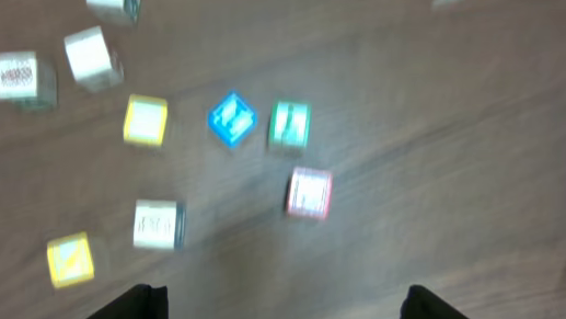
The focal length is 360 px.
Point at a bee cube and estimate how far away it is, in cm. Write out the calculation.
Position in the image: (25, 70)
Endpoints: (27, 52), (27, 110)
Apparent size = 110 − 52 = 58 px
Real size ≈ 4.6 cm
Distance from the camera = focal length × real size / apparent size = 360 × 4.6 / 58 = 28.6 cm
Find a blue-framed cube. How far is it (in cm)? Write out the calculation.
Position in the image: (232, 122)
Endpoints: (217, 135), (248, 105)
Apparent size = √((248 − 217)² + (135 − 105)²) = 43 px
Real size ≈ 3.3 cm
Distance from the camera = focal length × real size / apparent size = 360 × 3.3 / 43 = 27.6 cm
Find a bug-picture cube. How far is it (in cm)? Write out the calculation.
Position in the image: (310, 182)
Endpoints: (306, 216), (313, 170)
Apparent size = √((313 − 306)² + (216 − 170)²) = 47 px
Real size ≈ 3.5 cm
Distance from the camera = focal length × real size / apparent size = 360 × 3.5 / 47 = 26.8 cm
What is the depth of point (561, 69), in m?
0.312
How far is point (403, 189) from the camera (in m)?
0.298
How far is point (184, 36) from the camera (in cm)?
31.0
